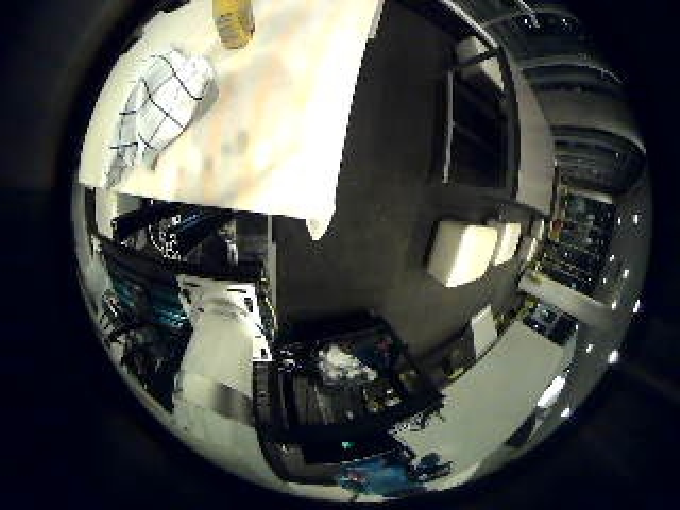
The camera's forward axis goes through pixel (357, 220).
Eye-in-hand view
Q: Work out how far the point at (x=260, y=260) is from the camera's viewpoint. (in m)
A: 0.525 m or so.
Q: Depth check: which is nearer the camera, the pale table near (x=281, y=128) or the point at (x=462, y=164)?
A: The pale table near (x=281, y=128) is the nearer one.
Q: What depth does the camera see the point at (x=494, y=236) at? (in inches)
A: Somewhere near 54.3 in.
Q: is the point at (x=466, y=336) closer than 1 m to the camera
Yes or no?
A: No.
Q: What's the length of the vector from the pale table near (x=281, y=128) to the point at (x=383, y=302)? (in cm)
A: They're about 143.8 cm apart.
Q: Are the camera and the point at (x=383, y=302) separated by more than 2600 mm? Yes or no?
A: No.
